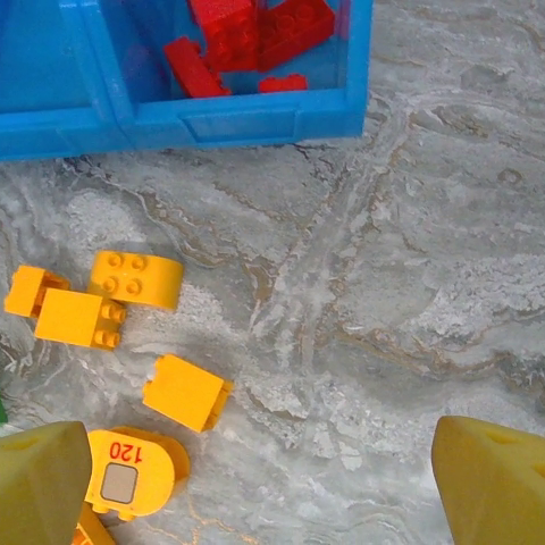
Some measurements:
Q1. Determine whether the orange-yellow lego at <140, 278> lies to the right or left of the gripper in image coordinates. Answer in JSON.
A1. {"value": "left"}

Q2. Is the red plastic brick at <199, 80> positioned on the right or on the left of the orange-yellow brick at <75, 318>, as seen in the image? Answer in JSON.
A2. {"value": "right"}

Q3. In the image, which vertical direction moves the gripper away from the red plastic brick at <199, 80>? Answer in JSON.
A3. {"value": "down"}

